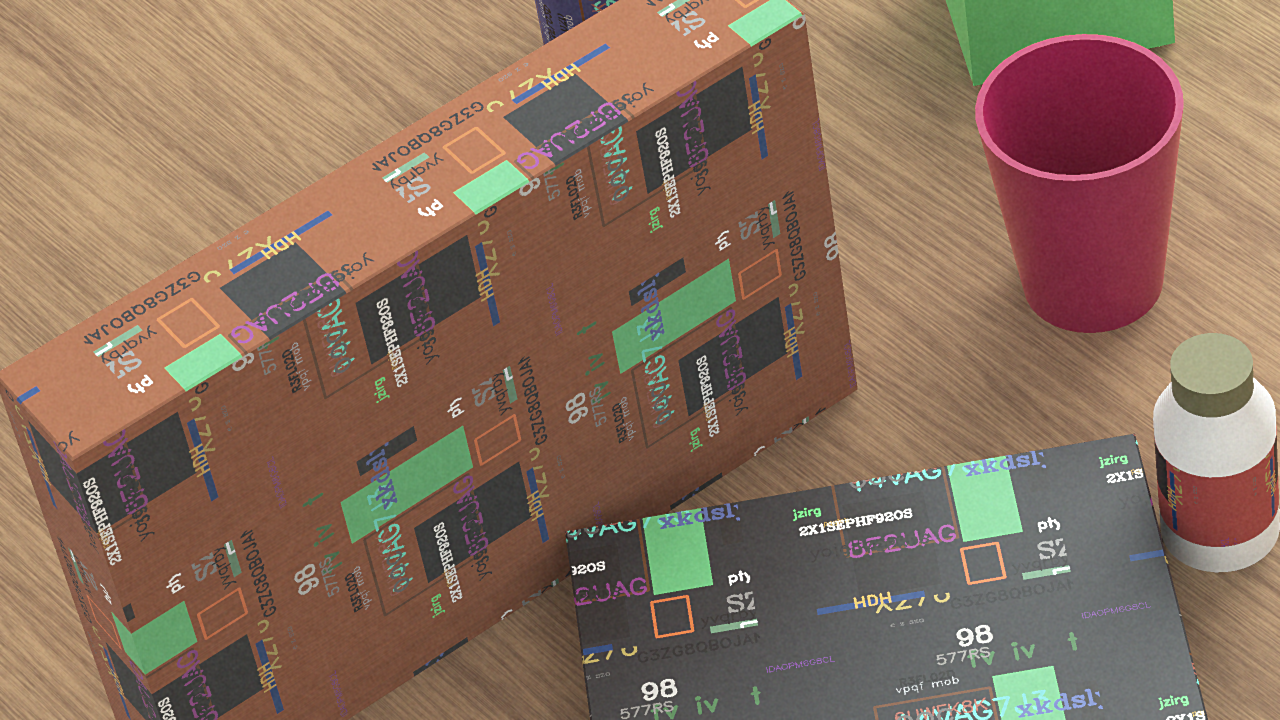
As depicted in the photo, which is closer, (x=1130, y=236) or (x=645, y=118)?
(x=645, y=118)

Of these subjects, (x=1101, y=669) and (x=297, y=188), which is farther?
(x=297, y=188)

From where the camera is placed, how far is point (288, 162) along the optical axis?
6.205ft

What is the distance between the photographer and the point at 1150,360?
5.748 feet

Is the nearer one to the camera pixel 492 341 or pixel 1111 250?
pixel 492 341

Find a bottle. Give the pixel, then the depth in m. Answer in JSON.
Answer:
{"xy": [1216, 457], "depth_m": 1.628}

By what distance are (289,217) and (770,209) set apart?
0.639ft

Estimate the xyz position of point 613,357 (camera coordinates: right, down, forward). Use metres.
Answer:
(-0.010, -0.001, 1.656)

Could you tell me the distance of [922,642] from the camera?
1.636m

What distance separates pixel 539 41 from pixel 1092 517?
15.24 inches

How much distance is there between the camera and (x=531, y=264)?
5.240 ft

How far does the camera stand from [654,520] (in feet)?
5.554

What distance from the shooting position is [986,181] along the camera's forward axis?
6.003 feet

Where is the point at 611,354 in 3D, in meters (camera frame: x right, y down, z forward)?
(-0.011, -0.002, 1.654)

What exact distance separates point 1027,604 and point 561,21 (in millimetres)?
362

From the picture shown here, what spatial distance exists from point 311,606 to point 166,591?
0.072m

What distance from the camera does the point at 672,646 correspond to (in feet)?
5.414

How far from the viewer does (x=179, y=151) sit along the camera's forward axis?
74.99 inches
